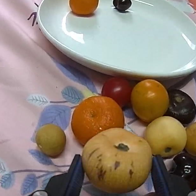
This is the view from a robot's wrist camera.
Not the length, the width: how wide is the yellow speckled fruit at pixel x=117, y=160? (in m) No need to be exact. Around 0.04 m
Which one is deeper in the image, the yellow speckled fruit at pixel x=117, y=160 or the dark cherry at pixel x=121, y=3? The dark cherry
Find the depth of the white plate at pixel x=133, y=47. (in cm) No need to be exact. Around 27 cm
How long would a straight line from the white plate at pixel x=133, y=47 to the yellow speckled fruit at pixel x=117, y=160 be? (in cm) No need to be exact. Around 20 cm
